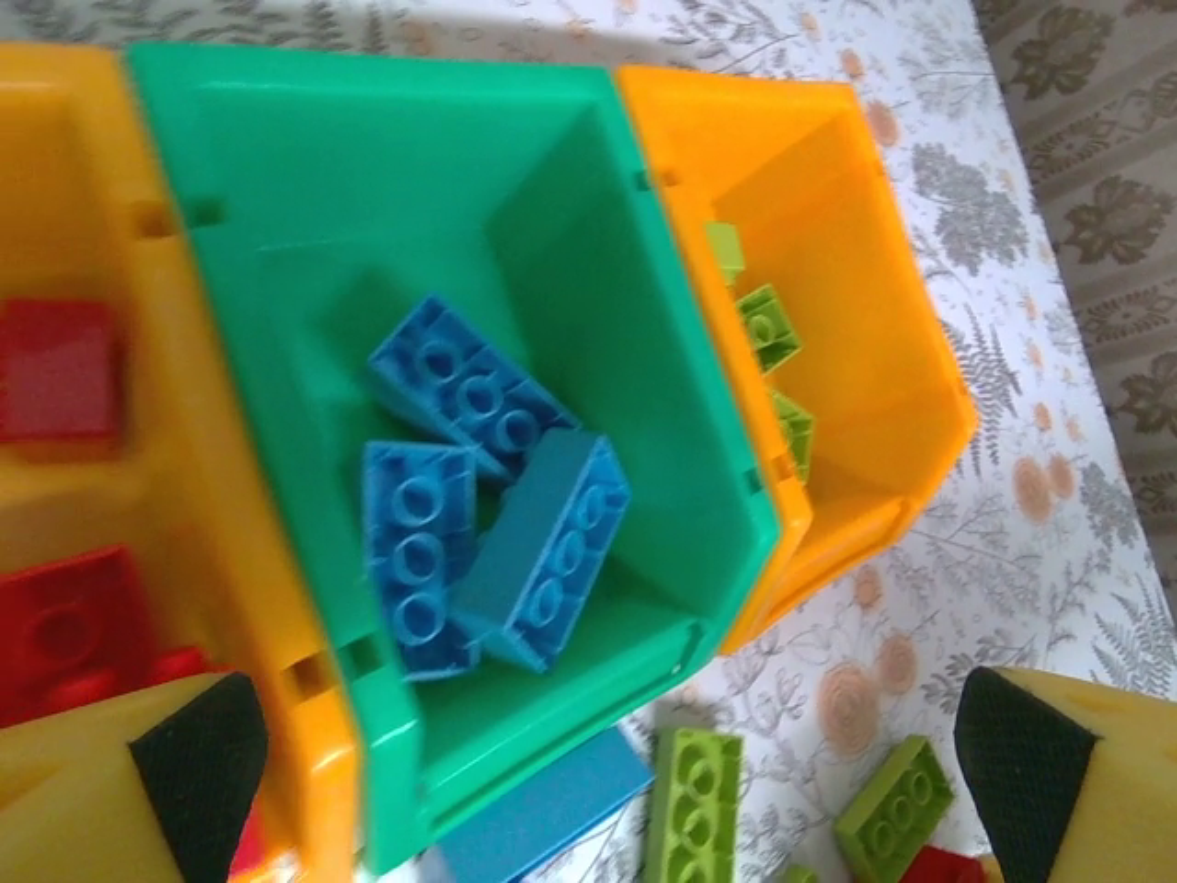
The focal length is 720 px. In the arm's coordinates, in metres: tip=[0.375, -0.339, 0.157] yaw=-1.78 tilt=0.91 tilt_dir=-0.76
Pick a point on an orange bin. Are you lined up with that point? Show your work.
Orange bin: at (769, 157)
Where the gripper would land if lowered vertically: (342, 681)
Offset right in the image ≈ 0.132 m
Offset up in the image ≈ 0.192 m
Image right, in the arm's axes = (cos(yaw), sin(yaw)) = (cos(-1.78), sin(-1.78)) = (-0.208, -0.978)
Image up, in the arm's axes = (-sin(yaw), cos(yaw)) = (0.978, -0.208)
Move = offset right · image right + offset up · image up = 0.132 · (-0.208, -0.978) + 0.192 · (0.978, -0.208) = (0.160, -0.169) m
Target = tip + move = (0.375, -0.339) + (0.160, -0.169) = (0.535, -0.508) m
Distance to move = √(0.160² + (-0.169)²) = 0.233 m
Lined up (within 0.02 m)? 0.233 ≥ 0.02, so no
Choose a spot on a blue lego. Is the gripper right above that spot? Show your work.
Blue lego: at (438, 376)
Where the gripper would land if lowered vertically: (342, 681)
Offset right in the image ≈ 0.016 m
Offset up in the image ≈ 0.088 m
Image right, in the arm's axes = (cos(yaw), sin(yaw)) = (cos(-1.78), sin(-1.78)) = (-0.208, -0.978)
Image up, in the arm's axes = (-sin(yaw), cos(yaw)) = (0.978, -0.208)
Move = offset right · image right + offset up · image up = 0.016 · (-0.208, -0.978) + 0.088 · (0.978, -0.208) = (0.083, -0.034) m
Target = tip + move = (0.375, -0.339) + (0.083, -0.034) = (0.458, -0.373) m
Distance to move = √(0.083² + (-0.034)²) = 0.090 m
Lined up (within 0.02 m)? 0.090 ≥ 0.02, so no
